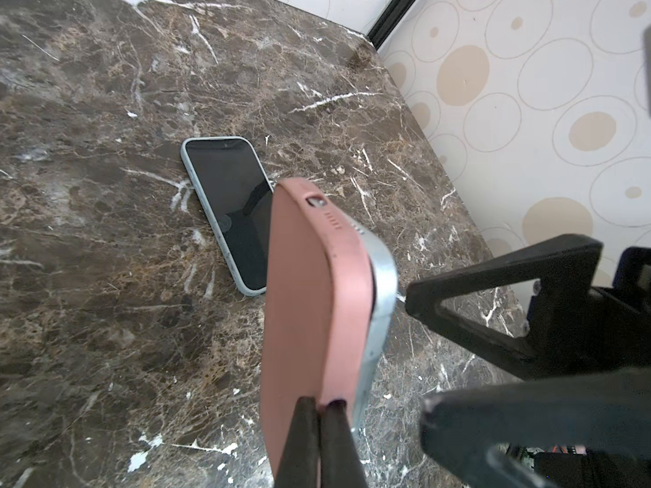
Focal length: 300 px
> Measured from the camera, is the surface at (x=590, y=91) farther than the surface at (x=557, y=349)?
yep
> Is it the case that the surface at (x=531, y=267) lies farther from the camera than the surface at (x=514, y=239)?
nope
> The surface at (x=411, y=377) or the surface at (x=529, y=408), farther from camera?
the surface at (x=411, y=377)
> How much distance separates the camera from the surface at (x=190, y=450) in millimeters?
191 mm
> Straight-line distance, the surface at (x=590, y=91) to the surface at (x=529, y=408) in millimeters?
643 mm
